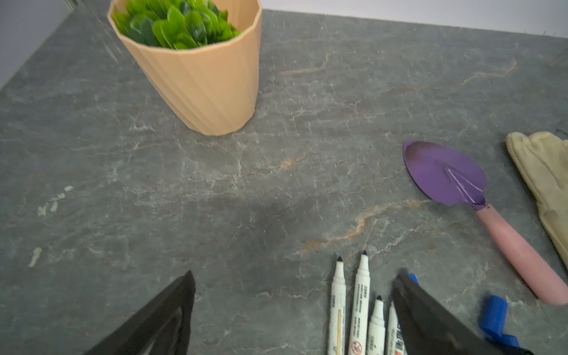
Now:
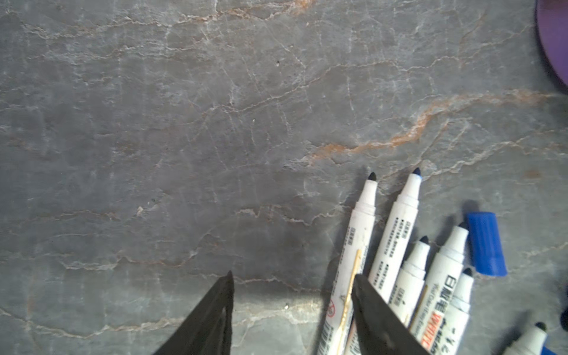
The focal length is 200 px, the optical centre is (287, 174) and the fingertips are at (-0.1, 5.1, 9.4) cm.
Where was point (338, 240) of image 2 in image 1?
[326, 307]
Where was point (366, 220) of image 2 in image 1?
[341, 288]
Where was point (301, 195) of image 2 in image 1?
[298, 277]
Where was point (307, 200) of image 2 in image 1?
[302, 280]
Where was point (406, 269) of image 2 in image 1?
[372, 321]
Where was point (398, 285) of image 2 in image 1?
[369, 334]
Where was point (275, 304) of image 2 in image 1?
out of view
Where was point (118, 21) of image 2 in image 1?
[183, 181]
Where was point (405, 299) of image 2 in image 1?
[376, 343]
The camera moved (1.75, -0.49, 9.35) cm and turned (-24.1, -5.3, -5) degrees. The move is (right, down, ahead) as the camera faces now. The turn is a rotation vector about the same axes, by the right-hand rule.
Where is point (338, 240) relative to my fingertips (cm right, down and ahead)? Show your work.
Same point in image 1: (326, 307)
Lens distortion: small, but non-square pixels can throw off triangulation
Depth ≈ 13.1 cm
Right of the camera ≈ 3.3 cm
Down from the camera ≈ 4.0 cm
From the fingertips = (right, down, depth) − fingertips = (3.3, 4.0, 13.1) − (-0.1, 5.1, 9.4) = (3.4, -1.1, 3.7) cm
Between the fingers? no
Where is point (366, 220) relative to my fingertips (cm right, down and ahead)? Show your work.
Same point in image 1: (341, 288)
Lens distortion: small, but non-square pixels can throw off triangulation
Depth ≈ 12.0 cm
Right of the camera ≈ 4.7 cm
Down from the camera ≈ 2.6 cm
From the fingertips = (right, down, depth) − fingertips = (4.7, 2.6, 12.0) − (-0.1, 5.1, 9.4) = (4.8, -2.5, 2.6) cm
Between the fingers? no
